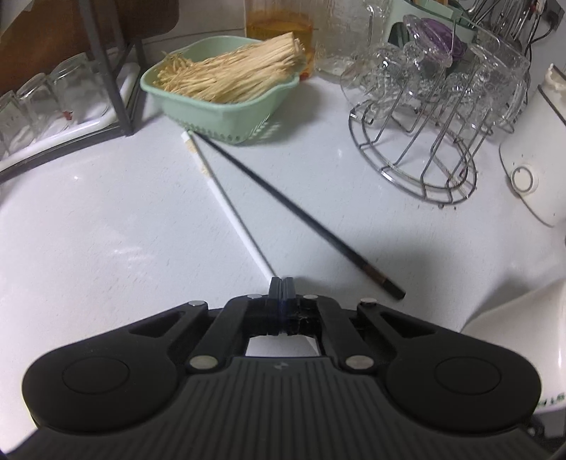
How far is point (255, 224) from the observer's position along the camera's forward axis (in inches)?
8.01

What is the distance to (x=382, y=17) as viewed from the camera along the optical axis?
0.207m

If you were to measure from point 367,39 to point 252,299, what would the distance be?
294mm

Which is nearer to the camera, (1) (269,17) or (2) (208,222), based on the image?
(2) (208,222)

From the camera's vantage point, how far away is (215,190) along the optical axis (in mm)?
217

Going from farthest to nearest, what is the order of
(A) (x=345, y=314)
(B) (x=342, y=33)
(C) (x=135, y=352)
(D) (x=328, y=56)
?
(D) (x=328, y=56) → (B) (x=342, y=33) → (A) (x=345, y=314) → (C) (x=135, y=352)

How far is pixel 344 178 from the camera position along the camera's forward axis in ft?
0.765

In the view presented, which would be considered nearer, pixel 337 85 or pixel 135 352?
pixel 135 352

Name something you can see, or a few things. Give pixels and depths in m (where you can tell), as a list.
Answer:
- black chopstick (303,216): 0.209 m
- wire rack (414,156)
- green basket (219,116): 0.191 m
- white counter (88,247): 0.181 m
- white chopstick (226,201): 0.211 m

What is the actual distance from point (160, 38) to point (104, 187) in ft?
0.819

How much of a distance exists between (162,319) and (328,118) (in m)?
0.263

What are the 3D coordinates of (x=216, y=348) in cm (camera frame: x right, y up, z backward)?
(-1.9, -3.5, -6.7)

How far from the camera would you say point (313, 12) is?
248 mm

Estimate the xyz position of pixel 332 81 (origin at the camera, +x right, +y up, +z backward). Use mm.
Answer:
(68, 192, -320)

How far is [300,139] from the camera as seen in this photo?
0.255m

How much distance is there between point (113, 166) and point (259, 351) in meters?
0.220

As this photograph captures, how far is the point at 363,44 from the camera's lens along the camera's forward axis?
0.244 m

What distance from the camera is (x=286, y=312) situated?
10.1 cm
